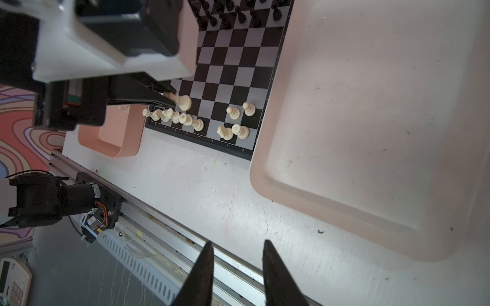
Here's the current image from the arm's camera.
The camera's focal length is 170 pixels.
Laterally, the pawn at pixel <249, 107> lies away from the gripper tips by 2.0 cm to the right.
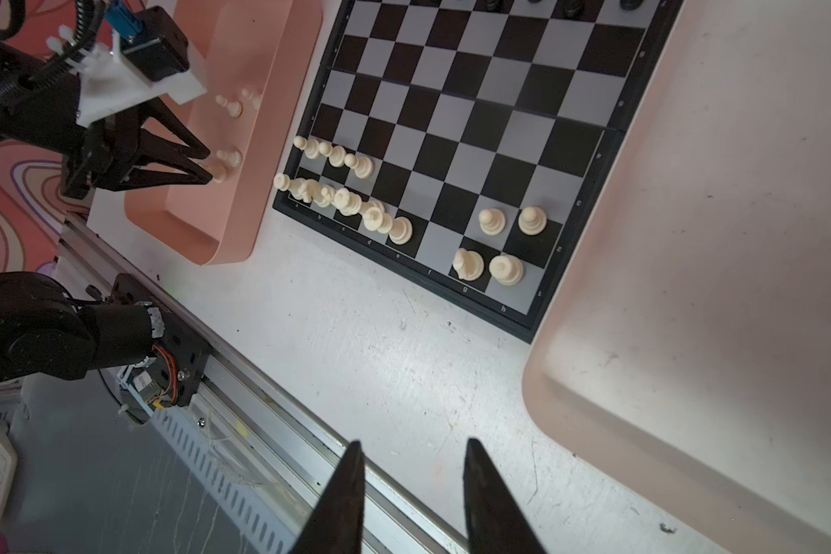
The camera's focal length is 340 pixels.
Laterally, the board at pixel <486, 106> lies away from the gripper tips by 5.5 cm to the right.
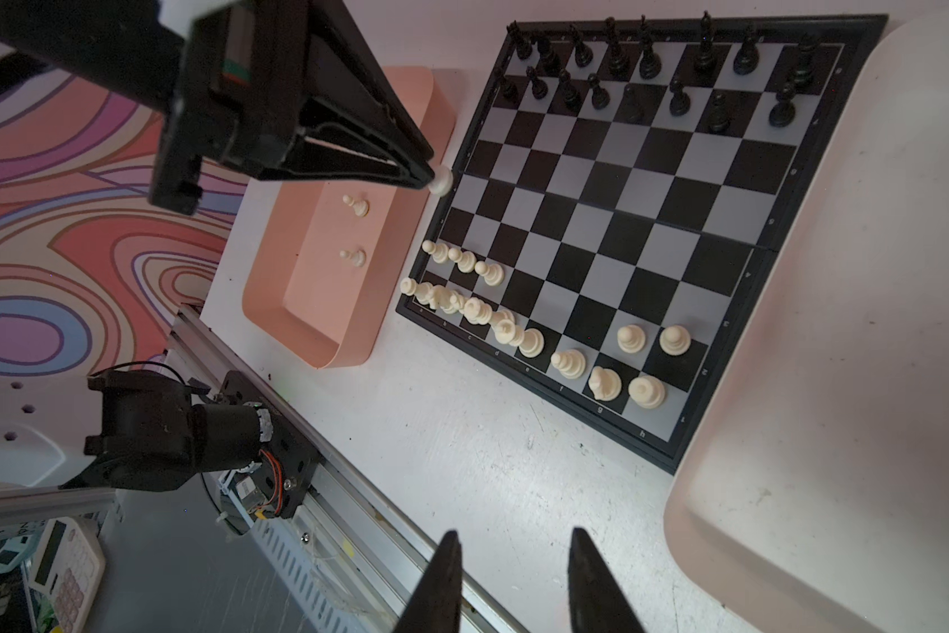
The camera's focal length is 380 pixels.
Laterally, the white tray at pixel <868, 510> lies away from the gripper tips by 17.3 cm to the right.
